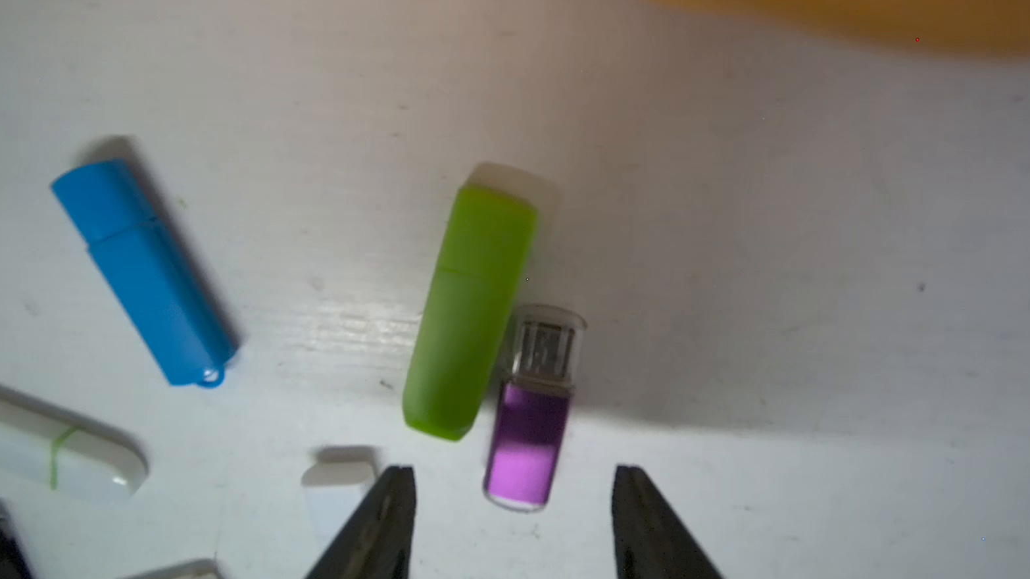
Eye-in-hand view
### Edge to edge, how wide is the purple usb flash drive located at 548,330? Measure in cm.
About 1.6 cm across.

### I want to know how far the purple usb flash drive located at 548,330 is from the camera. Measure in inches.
I'd estimate 4.0 in.

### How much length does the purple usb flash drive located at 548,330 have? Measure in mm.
Around 51 mm, longest side.

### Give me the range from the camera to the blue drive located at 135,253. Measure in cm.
Around 9.9 cm.

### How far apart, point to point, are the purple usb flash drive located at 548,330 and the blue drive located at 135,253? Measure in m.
The distance is about 0.094 m.

